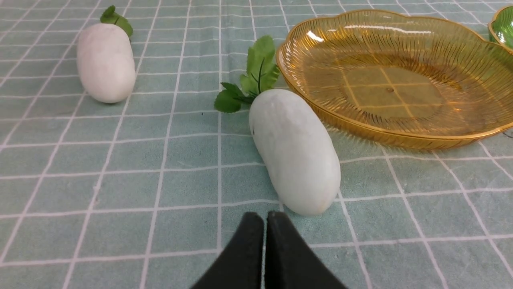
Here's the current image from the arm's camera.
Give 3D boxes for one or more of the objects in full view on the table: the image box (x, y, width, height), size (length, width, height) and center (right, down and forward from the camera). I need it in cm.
- white radish: [249, 89, 92, 127]; [10.6, 4.4, 5.2]; [2.7, 0.9, 27.3] cm

